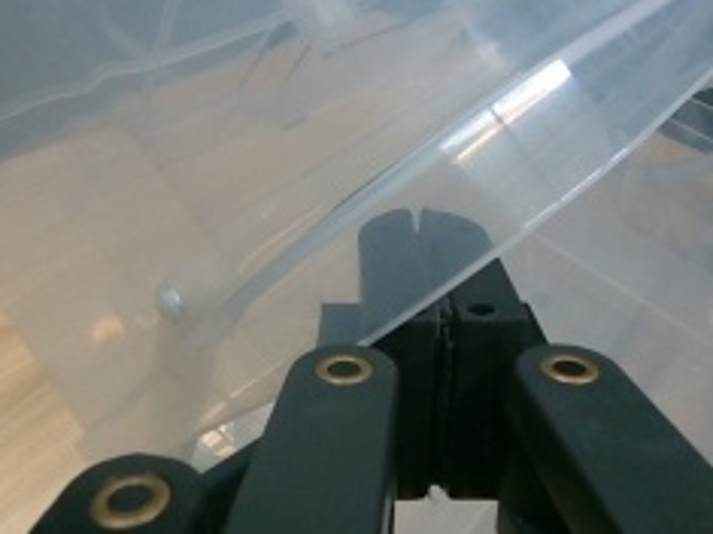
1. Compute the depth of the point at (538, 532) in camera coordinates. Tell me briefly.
Roughly 0.076 m.
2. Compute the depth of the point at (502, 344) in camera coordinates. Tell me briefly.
Roughly 0.087 m.
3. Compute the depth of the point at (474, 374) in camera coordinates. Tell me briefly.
Roughly 0.087 m.
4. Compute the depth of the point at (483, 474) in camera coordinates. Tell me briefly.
Roughly 0.090 m.
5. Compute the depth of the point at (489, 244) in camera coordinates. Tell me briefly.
Roughly 0.093 m.
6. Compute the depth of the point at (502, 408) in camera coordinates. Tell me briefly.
Roughly 0.087 m.
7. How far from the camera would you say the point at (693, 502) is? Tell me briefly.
Roughly 0.056 m.
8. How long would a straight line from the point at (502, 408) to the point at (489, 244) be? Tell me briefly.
0.023 m
